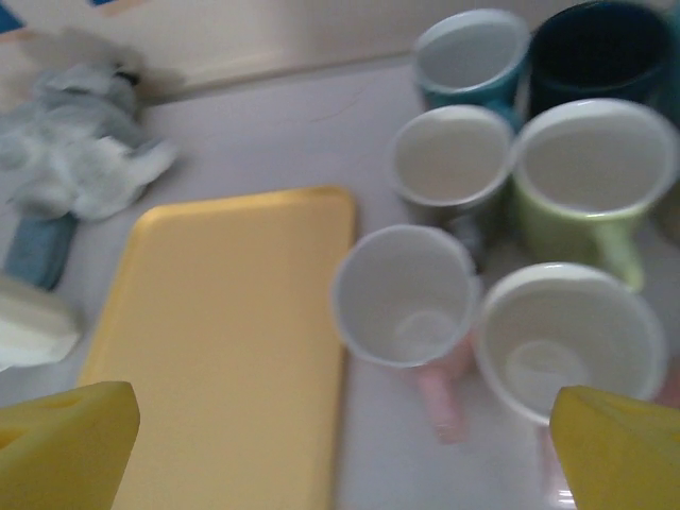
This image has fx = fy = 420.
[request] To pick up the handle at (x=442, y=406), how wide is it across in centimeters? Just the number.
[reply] 1.6
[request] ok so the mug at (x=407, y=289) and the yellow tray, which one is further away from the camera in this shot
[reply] yellow tray
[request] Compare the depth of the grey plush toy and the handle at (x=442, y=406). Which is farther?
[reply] grey plush toy
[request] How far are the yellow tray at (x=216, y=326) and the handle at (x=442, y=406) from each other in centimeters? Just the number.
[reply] 24.9
